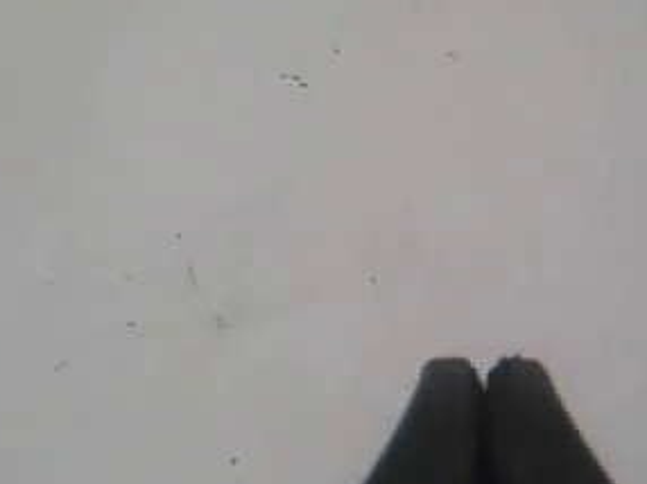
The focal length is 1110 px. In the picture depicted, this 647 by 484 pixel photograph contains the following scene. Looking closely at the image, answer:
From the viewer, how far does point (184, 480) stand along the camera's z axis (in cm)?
24.7

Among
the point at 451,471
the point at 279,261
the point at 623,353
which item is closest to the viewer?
the point at 451,471

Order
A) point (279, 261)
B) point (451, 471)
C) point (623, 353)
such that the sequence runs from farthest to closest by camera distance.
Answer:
1. point (279, 261)
2. point (623, 353)
3. point (451, 471)

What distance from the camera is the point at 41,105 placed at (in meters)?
0.322

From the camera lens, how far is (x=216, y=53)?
1.075ft

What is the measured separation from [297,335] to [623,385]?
7.6 cm

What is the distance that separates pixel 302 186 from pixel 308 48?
5.3 centimetres

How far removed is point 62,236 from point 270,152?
0.183ft

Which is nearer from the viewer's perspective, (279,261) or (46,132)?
(279,261)

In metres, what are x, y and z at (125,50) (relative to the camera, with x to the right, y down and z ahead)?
(-0.057, -0.056, 0.333)

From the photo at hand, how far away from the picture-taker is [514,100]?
30.3cm

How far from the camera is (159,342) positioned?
0.883ft

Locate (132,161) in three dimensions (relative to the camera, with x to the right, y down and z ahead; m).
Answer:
(-0.050, -0.022, 0.305)

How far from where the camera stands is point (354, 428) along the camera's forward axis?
0.249 metres

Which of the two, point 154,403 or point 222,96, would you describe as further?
point 222,96

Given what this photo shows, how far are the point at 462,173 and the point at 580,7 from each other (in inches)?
2.93

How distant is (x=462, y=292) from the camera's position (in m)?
0.267

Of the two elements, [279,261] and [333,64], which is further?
[333,64]

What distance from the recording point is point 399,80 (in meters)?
0.313

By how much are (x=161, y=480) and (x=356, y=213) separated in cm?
8.0

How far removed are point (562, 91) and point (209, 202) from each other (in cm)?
10.1

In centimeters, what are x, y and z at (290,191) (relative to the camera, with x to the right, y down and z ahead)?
(-0.8, -1.3, 29.2)

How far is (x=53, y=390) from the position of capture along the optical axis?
0.871ft
